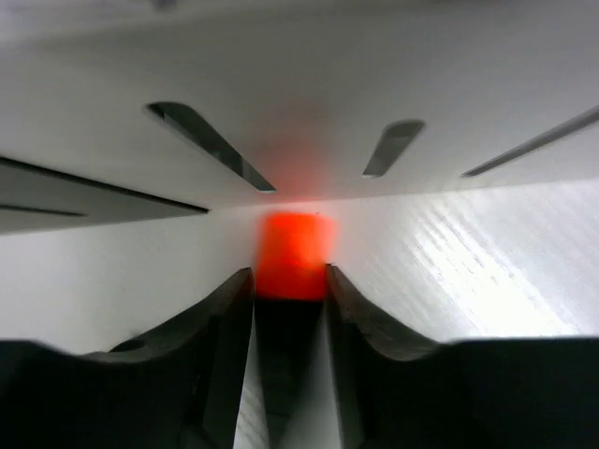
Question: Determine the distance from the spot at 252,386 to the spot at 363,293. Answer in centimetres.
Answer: 5.9

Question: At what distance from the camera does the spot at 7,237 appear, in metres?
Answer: 0.161

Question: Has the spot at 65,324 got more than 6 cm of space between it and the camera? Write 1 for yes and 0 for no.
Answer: 1

